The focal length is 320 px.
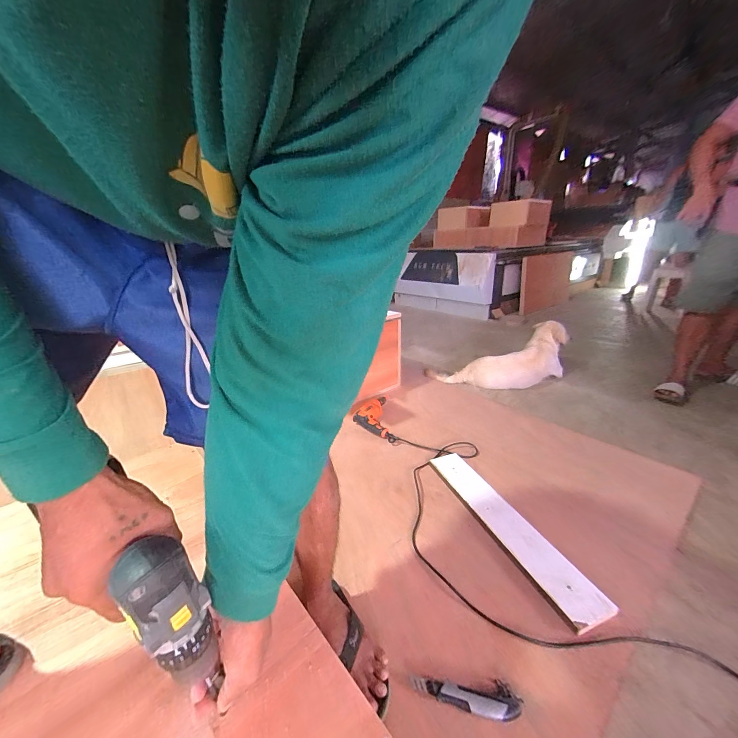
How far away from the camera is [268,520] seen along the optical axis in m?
0.26

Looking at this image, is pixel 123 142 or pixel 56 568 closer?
pixel 123 142

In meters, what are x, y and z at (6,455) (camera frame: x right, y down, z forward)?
(-0.272, 0.065, 0.239)

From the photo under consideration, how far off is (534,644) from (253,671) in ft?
1.89

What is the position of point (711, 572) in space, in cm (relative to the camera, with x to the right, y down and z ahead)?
(82.3, 49.0, 76.2)

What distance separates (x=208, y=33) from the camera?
11.4cm

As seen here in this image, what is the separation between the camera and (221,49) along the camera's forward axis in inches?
4.57

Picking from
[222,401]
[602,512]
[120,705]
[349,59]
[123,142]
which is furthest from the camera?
[602,512]

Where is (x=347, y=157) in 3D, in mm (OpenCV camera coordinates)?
(-9, -89, 134)

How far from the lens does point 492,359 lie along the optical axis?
1734 mm

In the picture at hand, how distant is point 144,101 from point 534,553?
1.00 meters

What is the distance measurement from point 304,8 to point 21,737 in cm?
67.9

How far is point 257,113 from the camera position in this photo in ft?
0.41

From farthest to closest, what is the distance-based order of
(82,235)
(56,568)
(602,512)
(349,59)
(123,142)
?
(602,512) → (82,235) → (56,568) → (123,142) → (349,59)

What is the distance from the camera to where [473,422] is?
142.3cm

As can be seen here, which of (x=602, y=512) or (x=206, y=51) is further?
(x=602, y=512)

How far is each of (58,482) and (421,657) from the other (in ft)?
2.24

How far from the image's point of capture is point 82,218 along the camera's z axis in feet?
1.07

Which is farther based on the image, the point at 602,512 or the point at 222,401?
the point at 602,512

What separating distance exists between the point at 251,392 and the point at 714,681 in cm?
95.6

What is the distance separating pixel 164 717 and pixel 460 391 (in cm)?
158.3

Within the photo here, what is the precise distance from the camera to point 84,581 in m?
0.25

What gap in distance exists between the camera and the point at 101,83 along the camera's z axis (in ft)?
0.42
